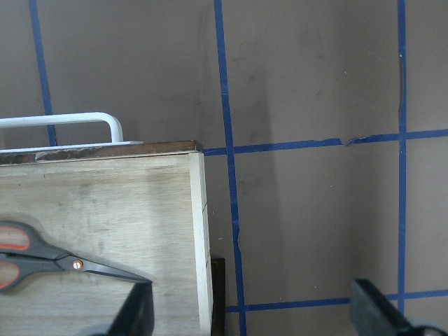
Estimate the distance between the fingertips and the scissors seen at column 26, row 255. No need to be exact.
Answer:
About 29 centimeters
